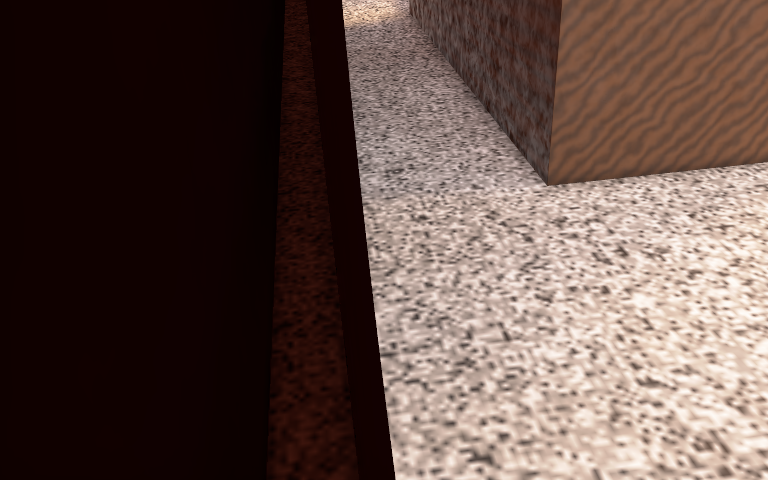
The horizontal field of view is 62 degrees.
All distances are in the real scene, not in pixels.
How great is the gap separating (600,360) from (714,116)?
0.78 metres

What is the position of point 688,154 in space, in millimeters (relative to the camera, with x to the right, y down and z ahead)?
(702, -197, 1483)

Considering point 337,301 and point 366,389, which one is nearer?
point 366,389

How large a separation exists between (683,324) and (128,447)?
36.46 inches

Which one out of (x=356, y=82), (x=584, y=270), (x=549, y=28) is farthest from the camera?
(x=356, y=82)

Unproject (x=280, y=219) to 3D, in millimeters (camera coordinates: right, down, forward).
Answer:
(-227, -45, 1413)

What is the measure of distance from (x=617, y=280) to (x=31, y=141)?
104.9 cm

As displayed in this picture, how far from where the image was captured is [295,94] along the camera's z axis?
2173 millimetres

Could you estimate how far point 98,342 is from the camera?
0.31 m

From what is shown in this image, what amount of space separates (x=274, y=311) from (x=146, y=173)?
2.338 ft

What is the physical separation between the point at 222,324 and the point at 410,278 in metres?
0.58

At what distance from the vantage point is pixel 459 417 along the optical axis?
888 millimetres

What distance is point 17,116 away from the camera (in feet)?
0.84

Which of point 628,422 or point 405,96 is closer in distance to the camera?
point 628,422

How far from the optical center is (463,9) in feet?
6.83

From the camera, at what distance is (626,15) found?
1302 mm

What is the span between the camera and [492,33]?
178.1cm

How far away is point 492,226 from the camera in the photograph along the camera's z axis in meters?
1.33

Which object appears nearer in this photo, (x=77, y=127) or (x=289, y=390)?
(x=77, y=127)

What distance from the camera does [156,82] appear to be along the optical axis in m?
0.49

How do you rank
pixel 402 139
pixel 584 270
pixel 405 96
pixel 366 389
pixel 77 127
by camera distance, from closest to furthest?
pixel 366 389, pixel 77 127, pixel 584 270, pixel 402 139, pixel 405 96

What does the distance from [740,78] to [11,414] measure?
1.54 m

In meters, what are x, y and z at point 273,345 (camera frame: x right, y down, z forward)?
(-0.179, 0.171, 1.044)
